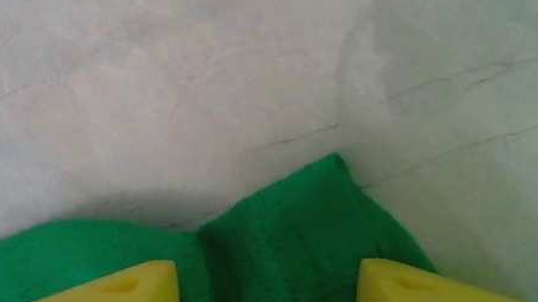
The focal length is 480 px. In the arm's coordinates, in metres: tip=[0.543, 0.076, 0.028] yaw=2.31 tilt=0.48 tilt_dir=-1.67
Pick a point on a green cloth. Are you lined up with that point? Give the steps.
Green cloth: pixel (269, 272)
Going straight down, the gripper lands at: (270, 279)
Gap right in the image ≈ -0.001 m
Gap up in the image ≈ 0.001 m
Image right, in the arm's axes = (cos(yaw), sin(yaw)) = (cos(2.31), sin(2.31)) = (-0.674, 0.739)
Image up, in the arm's axes = (-sin(yaw), cos(yaw)) = (-0.739, -0.674)
Move = gap right * image right + gap up * image up = -0.001 * (-0.674, 0.739) + 0.001 * (-0.739, -0.674) = (0.000, -0.001) m
Target = tip + move = (0.543, 0.076) + (0.000, -0.001) = (0.543, 0.075) m
Distance to move = sqrt(0.000^2 + (-0.001)^2) = 0.001 m
Lined up (within 0.02 m)? 0.001 < 0.02, so yes
